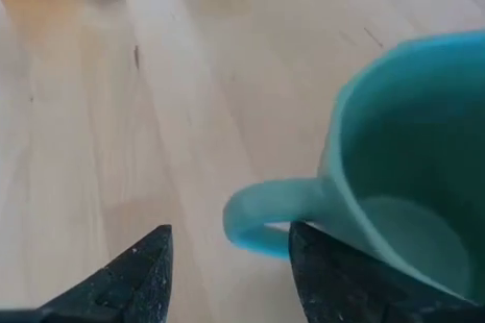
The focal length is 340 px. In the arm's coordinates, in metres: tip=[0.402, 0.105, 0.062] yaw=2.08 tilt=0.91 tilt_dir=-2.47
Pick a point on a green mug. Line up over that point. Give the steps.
Green mug: at (418, 192)
Spot straight below the gripper: (232, 249)
Offset right in the picture ≈ 0.083 m
Offset up in the picture ≈ 0.038 m
Picture right, in the arm's axes = (cos(yaw), sin(yaw)) = (cos(2.08), sin(2.08)) = (-0.487, 0.873)
Picture up, in the arm's axes = (-sin(yaw), cos(yaw)) = (-0.873, -0.487)
Move = offset right * picture right + offset up * picture up = 0.083 * (-0.487, 0.873) + 0.038 * (-0.873, -0.487) = (-0.074, 0.054) m
New position = tip + move = (0.402, 0.105) + (-0.074, 0.054) = (0.328, 0.159) m
Distance to move = sqrt((-0.074)^2 + 0.054^2) = 0.092 m
Lined up already (within 0.02 m)? 0.092 >= 0.02, so no
